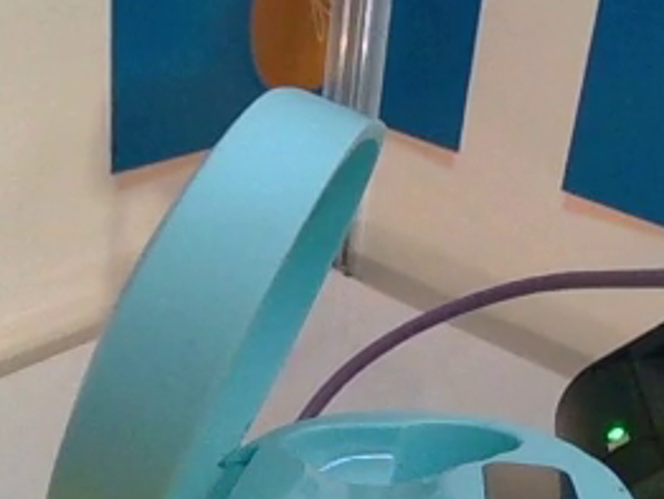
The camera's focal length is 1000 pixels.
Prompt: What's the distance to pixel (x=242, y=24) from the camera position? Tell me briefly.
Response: About 85.5 centimeters from the camera.

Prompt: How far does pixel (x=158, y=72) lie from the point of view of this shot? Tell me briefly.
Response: Pixel (x=158, y=72) sits about 80.1 centimeters away.

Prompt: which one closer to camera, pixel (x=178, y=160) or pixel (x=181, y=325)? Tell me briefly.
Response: Pixel (x=181, y=325) is the nearer one.

